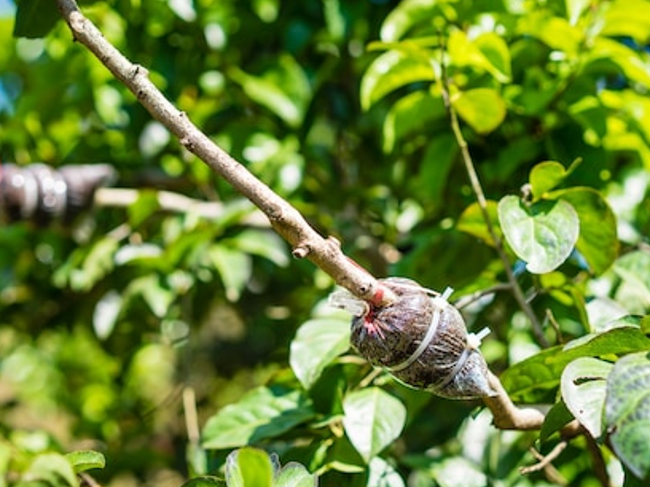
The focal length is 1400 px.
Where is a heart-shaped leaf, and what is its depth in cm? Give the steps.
Position in the image: (540, 231)
Edges: (499, 206), (571, 250)
Span in the image = sqrt((571 - 499)**2 + (250 - 206)**2) = 84 px
Real span ~ 5.2 cm
Distance from the camera = focal length * real span / span in the image = 1400 * 5.2 / 84 = 86.7 cm
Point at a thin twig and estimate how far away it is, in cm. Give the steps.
Position in the image: (481, 201)
Edges: (440, 42), (539, 344)
Span in the image = sqrt((539 - 440)**2 + (344 - 42)**2) = 318 px
Real span ~ 20.4 cm
Distance from the camera = focal length * real span / span in the image = 1400 * 20.4 / 318 = 89.8 cm
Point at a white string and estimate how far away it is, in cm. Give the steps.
Position in the image: (429, 333)
Edges: (399, 371), (450, 288)
Span in the image = sqrt((450 - 399)**2 + (371 - 288)**2) = 97 px
Real span ~ 5.4 cm
Distance from the camera = focal length * real span / span in the image = 1400 * 5.4 / 97 = 77.9 cm
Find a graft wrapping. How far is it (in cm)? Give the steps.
Position in the image: (418, 341)
Edges: (338, 290), (494, 392)
Span in the image = sqrt((494 - 338)**2 + (392 - 290)**2) = 186 px
Real span ~ 10.2 cm
Distance from the camera = focal length * real span / span in the image = 1400 * 10.2 / 186 = 76.8 cm
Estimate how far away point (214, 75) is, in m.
1.36
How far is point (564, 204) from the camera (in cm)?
88.0
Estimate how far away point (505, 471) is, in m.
1.04
